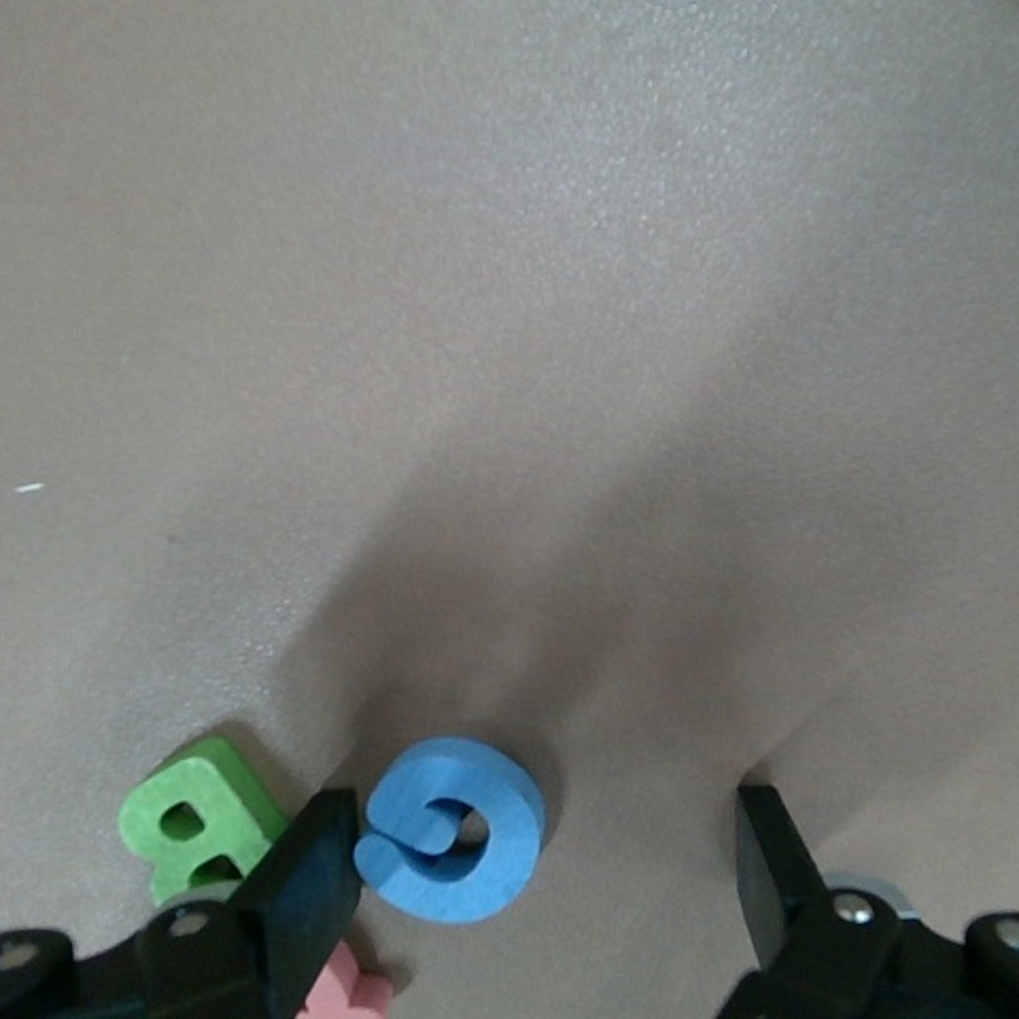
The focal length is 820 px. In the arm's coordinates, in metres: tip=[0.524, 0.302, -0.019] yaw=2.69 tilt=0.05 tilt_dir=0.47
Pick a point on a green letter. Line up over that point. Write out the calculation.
Green letter: pixel (192, 818)
Spot straight below the gripper: (545, 811)
Error right in the image ≈ -0.061 m
Error up in the image ≈ 0.008 m
Image right, in the arm's axes = (cos(yaw), sin(yaw)) = (cos(2.69), sin(2.69)) = (-0.900, 0.436)
Image up, in the arm's axes = (-sin(yaw), cos(yaw)) = (-0.436, -0.900)
Move = error right * image right + error up * image up = -0.061 * (-0.900, 0.436) + 0.008 * (-0.436, -0.900) = (0.051, -0.034) m
Target = tip + move = (0.524, 0.302) + (0.051, -0.034) = (0.575, 0.268) m
Distance to move = sqrt(0.051^2 + (-0.034)^2) = 0.061 m
Lined up already (within 0.02 m)? 0.061 >= 0.02, so no
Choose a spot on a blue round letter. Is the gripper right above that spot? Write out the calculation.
Blue round letter: pixel (453, 831)
Spot straight below the gripper: (545, 811)
Error right in the image ≈ -0.014 m
Error up in the image ≈ 0.008 m (as if seen from straight overhead; perspective puts the point's pixel below the landing spot)
Image right, in the arm's axes = (cos(yaw), sin(yaw)) = (cos(2.69), sin(2.69)) = (-0.900, 0.436)
Image up, in the arm's axes = (-sin(yaw), cos(yaw)) = (-0.436, -0.900)
Move = error right * image right + error up * image up = -0.014 * (-0.900, 0.436) + 0.008 * (-0.436, -0.900) = (0.009, -0.013) m
Target = tip + move = (0.524, 0.302) + (0.009, -0.013) = (0.533, 0.289) m
Distance to move = sqrt(0.009^2 + (-0.013)^2) = 0.016 m
Lined up (within 0.02 m)? 0.016 < 0.02, so yes
